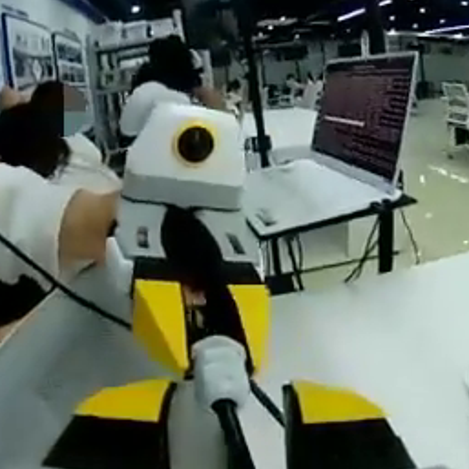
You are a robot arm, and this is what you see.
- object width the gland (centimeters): 2.1
